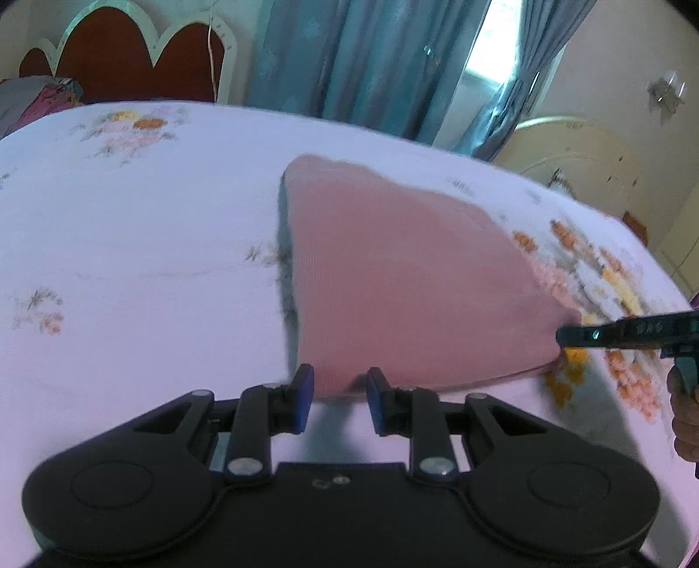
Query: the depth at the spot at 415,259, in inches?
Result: I'd say 9.6 inches.
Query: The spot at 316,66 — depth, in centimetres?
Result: Somewhere near 107.7 centimetres.
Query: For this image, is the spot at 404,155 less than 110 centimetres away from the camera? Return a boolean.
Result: true
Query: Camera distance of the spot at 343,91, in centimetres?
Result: It's 117.0 centimetres away.
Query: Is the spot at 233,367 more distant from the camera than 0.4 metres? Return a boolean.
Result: false
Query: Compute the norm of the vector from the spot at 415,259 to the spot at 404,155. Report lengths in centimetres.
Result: Estimated: 35.3 centimetres.
